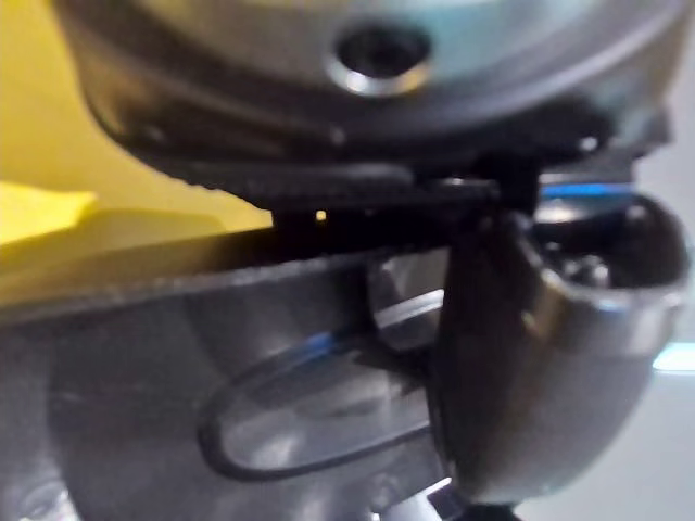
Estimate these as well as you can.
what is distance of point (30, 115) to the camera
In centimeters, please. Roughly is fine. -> 10cm, roughly.
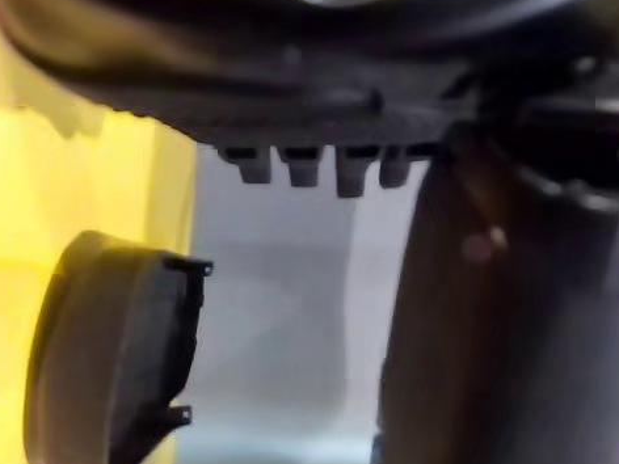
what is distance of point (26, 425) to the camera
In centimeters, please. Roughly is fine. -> 21cm, roughly.
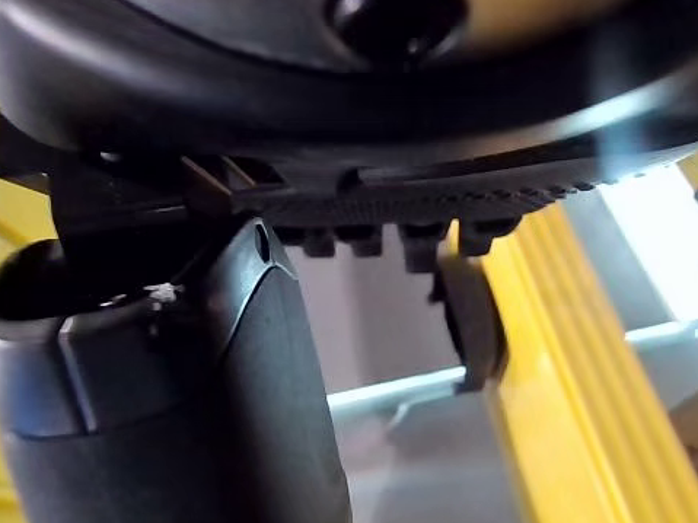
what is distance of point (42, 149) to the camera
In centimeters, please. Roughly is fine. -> 7cm, roughly.
